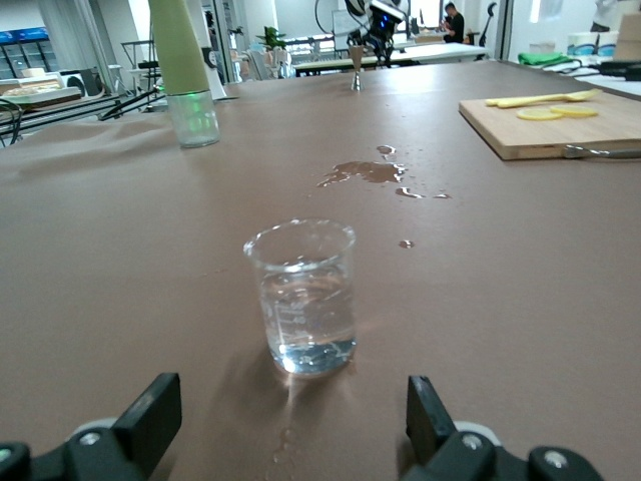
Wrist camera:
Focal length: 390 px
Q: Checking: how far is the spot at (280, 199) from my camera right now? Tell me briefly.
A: About 0.388 metres.
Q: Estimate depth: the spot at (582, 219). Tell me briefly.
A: Looks like 0.292 metres.
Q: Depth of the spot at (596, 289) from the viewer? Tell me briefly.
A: Around 0.217 metres.
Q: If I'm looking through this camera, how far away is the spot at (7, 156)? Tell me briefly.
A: The camera is 0.699 metres from the spot at (7, 156).
